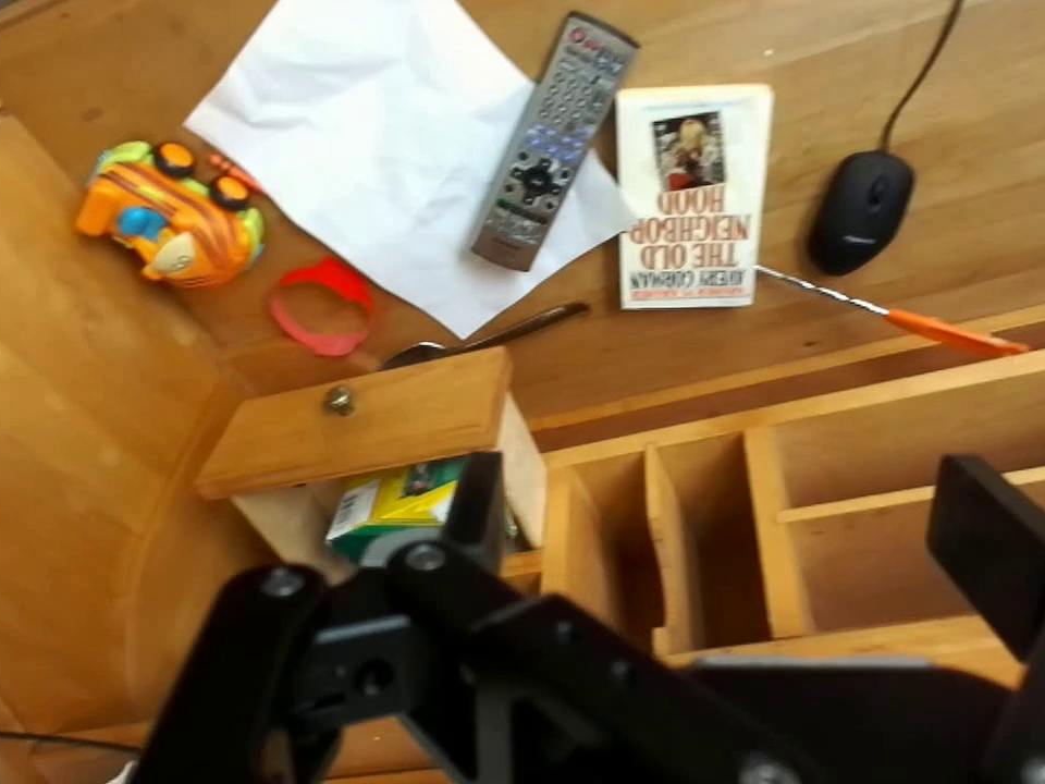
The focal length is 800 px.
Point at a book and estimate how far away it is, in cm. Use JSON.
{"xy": [691, 129], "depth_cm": 55.5}
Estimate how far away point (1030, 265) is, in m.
0.643
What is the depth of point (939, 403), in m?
0.531
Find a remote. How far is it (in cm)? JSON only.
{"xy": [594, 50], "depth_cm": 52.4}
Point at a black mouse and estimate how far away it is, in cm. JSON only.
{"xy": [870, 183], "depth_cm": 57.7}
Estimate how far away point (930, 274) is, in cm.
65.2
